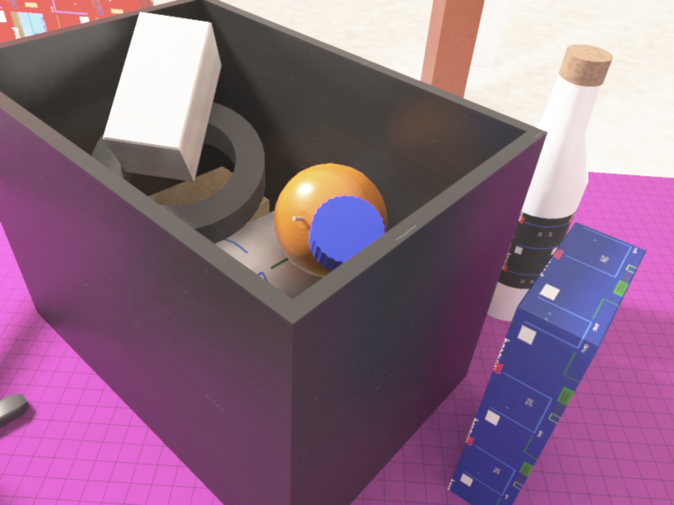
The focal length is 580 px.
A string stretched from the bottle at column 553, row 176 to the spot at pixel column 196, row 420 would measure 295 mm.
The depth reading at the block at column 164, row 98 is 354 mm.
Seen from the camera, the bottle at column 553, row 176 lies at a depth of 418 mm.
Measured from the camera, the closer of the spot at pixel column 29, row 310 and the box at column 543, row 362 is the box at column 543, row 362.
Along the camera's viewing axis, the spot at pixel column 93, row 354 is 422 mm out.
